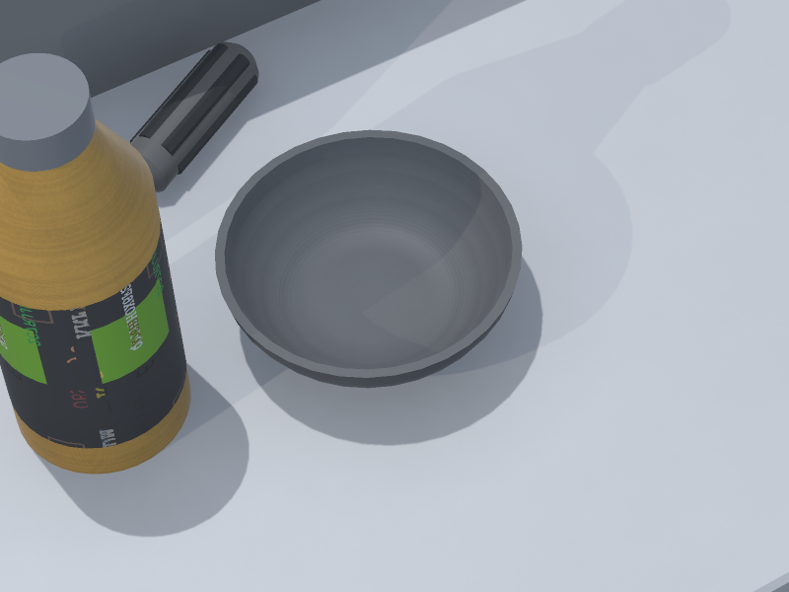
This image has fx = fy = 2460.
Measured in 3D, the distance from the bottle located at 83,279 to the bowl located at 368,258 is 0.14 metres.
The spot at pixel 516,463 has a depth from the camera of 0.75 metres.
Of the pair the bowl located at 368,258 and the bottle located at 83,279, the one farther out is the bowl.
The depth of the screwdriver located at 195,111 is 0.81 metres.
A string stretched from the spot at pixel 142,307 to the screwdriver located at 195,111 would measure 0.13 metres.
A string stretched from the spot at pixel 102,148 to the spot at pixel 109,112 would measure 0.17 metres.
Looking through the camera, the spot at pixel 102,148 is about 0.66 metres away.
